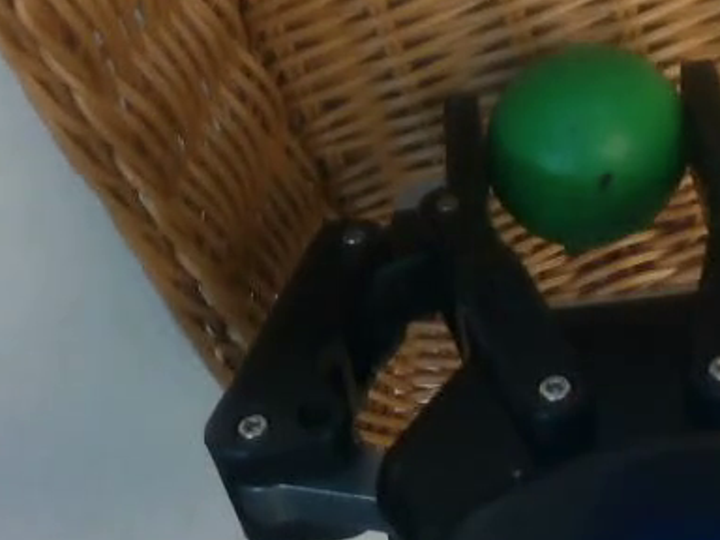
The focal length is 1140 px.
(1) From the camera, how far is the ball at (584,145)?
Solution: 0.207 meters
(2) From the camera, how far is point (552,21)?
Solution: 0.268 meters
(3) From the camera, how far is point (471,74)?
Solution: 0.276 meters
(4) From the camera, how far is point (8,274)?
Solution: 0.335 meters
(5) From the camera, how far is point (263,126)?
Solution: 0.277 meters
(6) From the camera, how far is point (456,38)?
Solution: 0.271 meters
